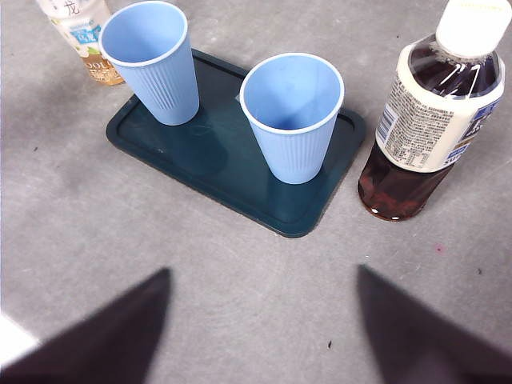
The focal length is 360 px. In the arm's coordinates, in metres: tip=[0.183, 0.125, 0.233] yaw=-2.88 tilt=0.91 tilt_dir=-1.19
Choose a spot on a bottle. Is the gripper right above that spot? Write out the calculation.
Bottle: at (446, 90)
Where the gripper would land: (299, 352)
Offset right in the picture ≈ 0.093 m
Offset up in the picture ≈ 0.109 m
Picture right, in the arm's axes = (cos(yaw), sin(yaw)) = (cos(-2.88), sin(-2.88)) = (-0.966, -0.259)
Picture up, in the arm's axes = (-sin(yaw), cos(yaw)) = (0.259, -0.966)
Move = offset right · picture right + offset up · picture up = 0.093 · (-0.966, -0.259) + 0.109 · (0.259, -0.966) = (-0.062, -0.129) m
Target = tip + move = (0.183, 0.125) + (-0.062, -0.129) = (0.121, -0.004) m
Length of the move = √((-0.062)² + (-0.129)²) = 0.143 m
Lined up (within 0.02 m)? 0.143 ≥ 0.02, so no
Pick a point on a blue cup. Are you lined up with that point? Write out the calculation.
Blue cup: at (145, 40)
Where the gripper would land: (299, 352)
Offset right in the picture ≈ -0.139 m
Offset up in the picture ≈ 0.285 m
Picture right, in the arm's axes = (cos(yaw), sin(yaw)) = (cos(-2.88), sin(-2.88)) = (-0.966, -0.259)
Picture up, in the arm's axes = (-sin(yaw), cos(yaw)) = (0.259, -0.966)
Move = offset right · picture right + offset up · picture up = -0.139 · (-0.966, -0.259) + 0.285 · (0.259, -0.966) = (0.208, -0.239) m
Target = tip + move = (0.183, 0.125) + (0.208, -0.239) = (0.391, -0.114) m
Length of the move = √(0.208² + (-0.239)²) = 0.317 m
Lined up (within 0.02 m)? 0.317 ≥ 0.02, so no
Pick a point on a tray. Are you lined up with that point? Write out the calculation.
Tray: at (210, 154)
Where the gripper would land: (299, 352)
Offset right in the picture ≈ -0.086 m
Offset up in the picture ≈ 0.199 m
Picture right, in the arm's axes = (cos(yaw), sin(yaw)) = (cos(-2.88), sin(-2.88)) = (-0.966, -0.259)
Picture up, in the arm's axes = (-sin(yaw), cos(yaw)) = (0.259, -0.966)
Move = offset right · picture right + offset up · picture up = -0.086 · (-0.966, -0.259) + 0.199 · (0.259, -0.966) = (0.135, -0.170) m
Target = tip + move = (0.183, 0.125) + (0.135, -0.170) = (0.318, -0.045) m
Length of the move = √(0.135² + (-0.170)²) = 0.217 m
Lined up (within 0.02 m)? 0.217 ≥ 0.02, so no
